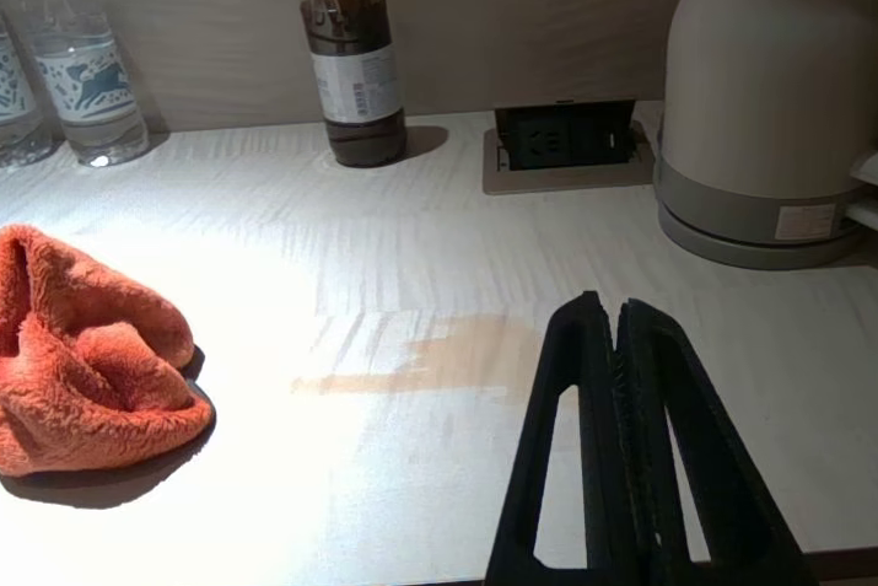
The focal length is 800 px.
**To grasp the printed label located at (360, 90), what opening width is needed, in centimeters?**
Around 6.1 cm

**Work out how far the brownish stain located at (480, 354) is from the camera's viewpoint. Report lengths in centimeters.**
Around 44.6 cm

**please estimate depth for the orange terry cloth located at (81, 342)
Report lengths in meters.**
Around 0.369 m

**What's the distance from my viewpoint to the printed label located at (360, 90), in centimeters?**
Around 60.9 cm

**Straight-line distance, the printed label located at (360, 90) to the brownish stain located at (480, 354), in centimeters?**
Around 28.3 cm

